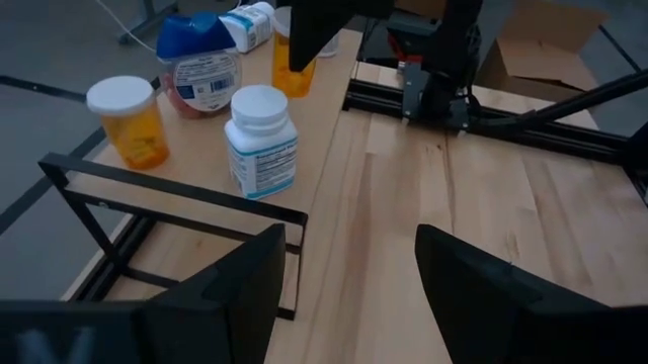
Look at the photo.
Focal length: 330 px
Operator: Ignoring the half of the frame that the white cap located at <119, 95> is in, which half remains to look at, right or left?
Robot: Right
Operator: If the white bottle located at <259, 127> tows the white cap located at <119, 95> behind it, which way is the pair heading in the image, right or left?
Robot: Right
